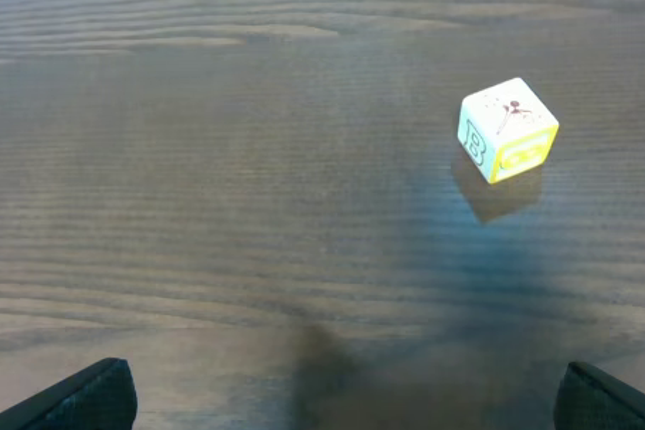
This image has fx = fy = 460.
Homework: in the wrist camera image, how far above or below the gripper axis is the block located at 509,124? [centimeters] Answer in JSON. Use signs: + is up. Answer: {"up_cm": 2.4}
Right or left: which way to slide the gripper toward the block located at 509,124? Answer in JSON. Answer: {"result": "right"}
